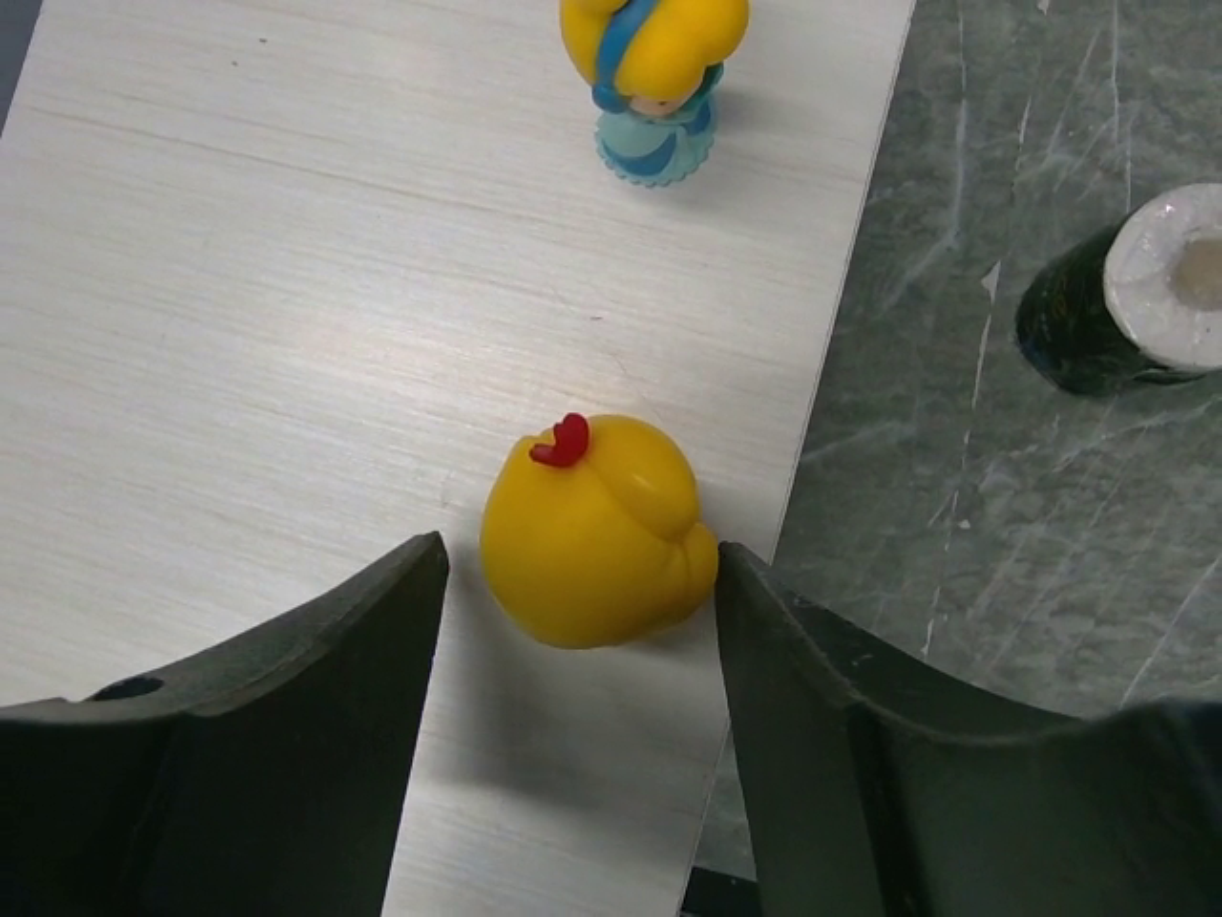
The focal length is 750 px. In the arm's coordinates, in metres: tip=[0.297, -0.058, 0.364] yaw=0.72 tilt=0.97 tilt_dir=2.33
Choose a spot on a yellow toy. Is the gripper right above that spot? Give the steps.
Yellow toy: pixel (596, 545)
Where the gripper would land: (578, 552)
Gap right in the image ≈ 0.006 m
Gap up in the image ≈ 0.002 m
Image right, in the arm's axes = (cos(yaw), sin(yaw)) = (cos(0.72), sin(0.72)) = (0.752, 0.659)
Image up, in the arm's axes = (-sin(yaw), cos(yaw)) = (-0.659, 0.752)
Move = gap right × image right + gap up × image up = 0.006 × (0.752, 0.659) + 0.002 × (-0.659, 0.752) = (0.003, 0.005) m
Target = tip + move = (0.297, -0.058) + (0.003, 0.005) = (0.300, -0.053) m
Length of the move = √(0.003² + 0.005²) = 0.006 m
Lined up (within 0.02 m)? 0.006 < 0.02, so yes
